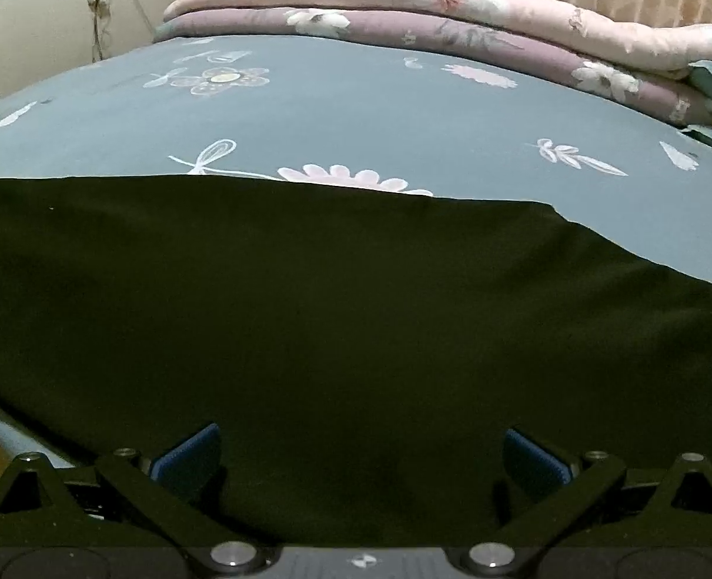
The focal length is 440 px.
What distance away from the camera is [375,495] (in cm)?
15.0

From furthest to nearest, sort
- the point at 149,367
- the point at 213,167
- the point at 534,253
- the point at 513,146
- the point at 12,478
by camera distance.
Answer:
1. the point at 513,146
2. the point at 213,167
3. the point at 534,253
4. the point at 149,367
5. the point at 12,478

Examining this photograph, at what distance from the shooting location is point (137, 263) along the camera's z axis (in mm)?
240

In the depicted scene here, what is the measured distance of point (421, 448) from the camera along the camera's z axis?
164 mm

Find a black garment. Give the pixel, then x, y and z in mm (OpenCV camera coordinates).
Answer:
(321, 333), at (-16, 21, 206)

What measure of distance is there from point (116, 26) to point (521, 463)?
212.7 centimetres

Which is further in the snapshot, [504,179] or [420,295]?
[504,179]

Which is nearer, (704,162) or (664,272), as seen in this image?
(664,272)

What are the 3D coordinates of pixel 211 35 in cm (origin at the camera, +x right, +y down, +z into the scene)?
(-46.1, -82.3, 118.0)

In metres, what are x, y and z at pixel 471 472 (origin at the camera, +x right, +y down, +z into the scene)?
(0.045, 0.071, 0.156)

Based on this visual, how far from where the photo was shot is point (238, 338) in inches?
7.96

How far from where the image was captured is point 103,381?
0.596 feet

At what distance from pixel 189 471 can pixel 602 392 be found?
0.600 ft

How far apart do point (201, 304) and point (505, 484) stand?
167 mm

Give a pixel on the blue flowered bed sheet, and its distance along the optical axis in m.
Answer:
(380, 98), 0.549 m

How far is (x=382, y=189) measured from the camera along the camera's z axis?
34.0cm

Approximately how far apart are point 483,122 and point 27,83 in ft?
5.55

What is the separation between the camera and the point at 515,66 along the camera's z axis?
890 millimetres

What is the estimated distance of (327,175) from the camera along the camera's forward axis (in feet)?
1.16
